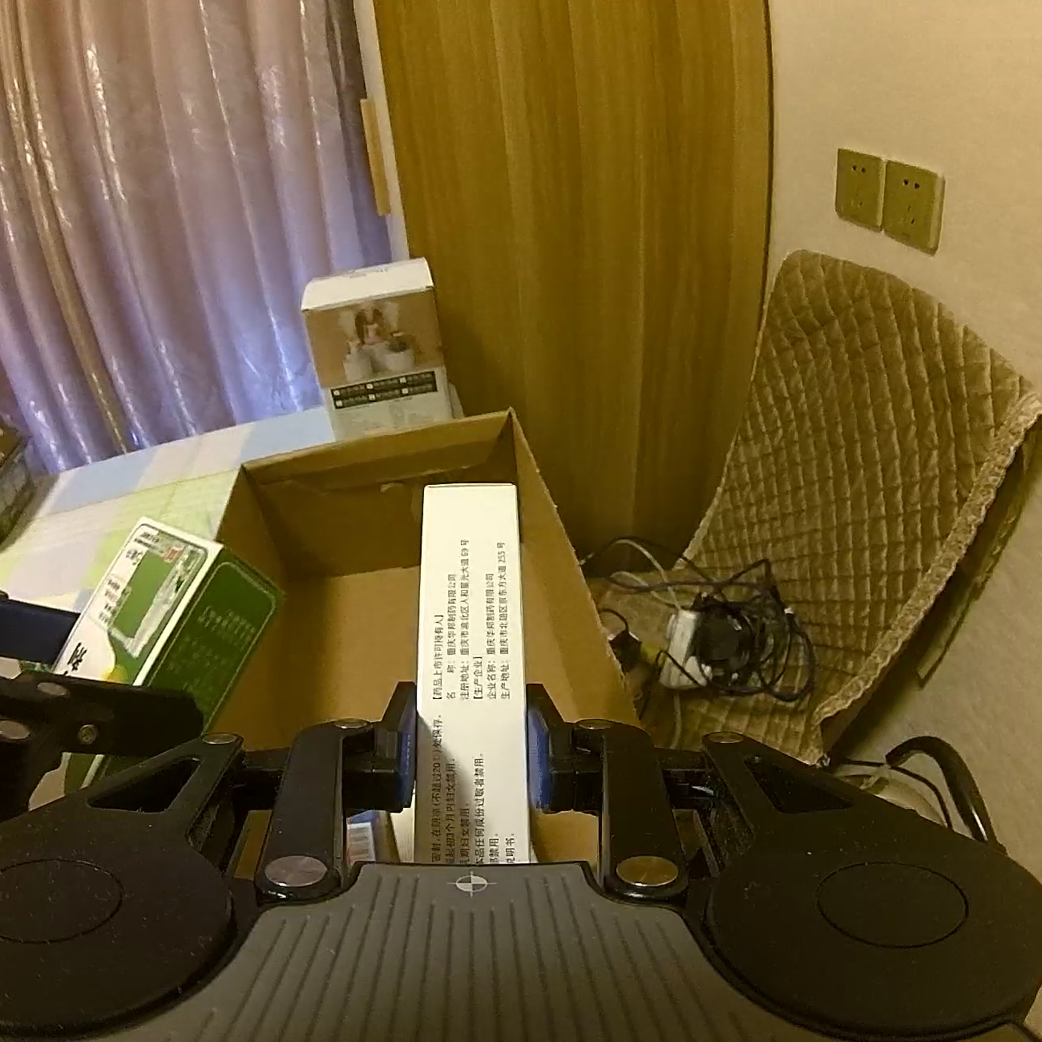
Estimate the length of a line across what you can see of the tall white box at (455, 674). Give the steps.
Real size ≈ 2.4 cm
Edge pixels: (416, 674), (525, 674)
Apparent size = 525 − 416 = 109 px
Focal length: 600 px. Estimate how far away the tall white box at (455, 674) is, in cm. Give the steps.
Distance from the camera = focal length × real size ÷ apparent size = 600 × 2.4 ÷ 109 = 13.2 cm
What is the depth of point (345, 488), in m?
0.456
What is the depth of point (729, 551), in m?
0.847
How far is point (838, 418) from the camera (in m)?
0.580
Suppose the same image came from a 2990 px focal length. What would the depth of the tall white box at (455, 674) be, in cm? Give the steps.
Distance from the camera = focal length × real size ÷ apparent size = 2990 × 2.4 ÷ 109 = 65.8 cm
